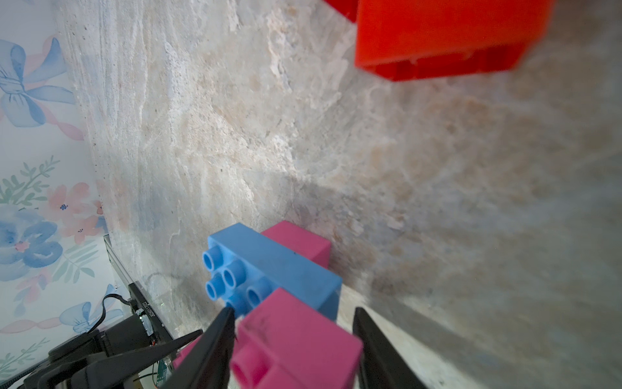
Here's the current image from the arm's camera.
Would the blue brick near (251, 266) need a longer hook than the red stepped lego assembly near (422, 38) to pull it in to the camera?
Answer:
yes
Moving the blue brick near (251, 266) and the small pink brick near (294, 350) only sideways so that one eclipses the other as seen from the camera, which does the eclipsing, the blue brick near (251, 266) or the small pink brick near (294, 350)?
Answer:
the small pink brick
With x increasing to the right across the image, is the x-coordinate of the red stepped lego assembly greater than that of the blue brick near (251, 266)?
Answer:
yes
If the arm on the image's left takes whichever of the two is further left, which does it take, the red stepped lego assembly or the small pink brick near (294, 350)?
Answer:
the small pink brick
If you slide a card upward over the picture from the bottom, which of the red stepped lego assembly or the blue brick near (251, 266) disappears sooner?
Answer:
the blue brick
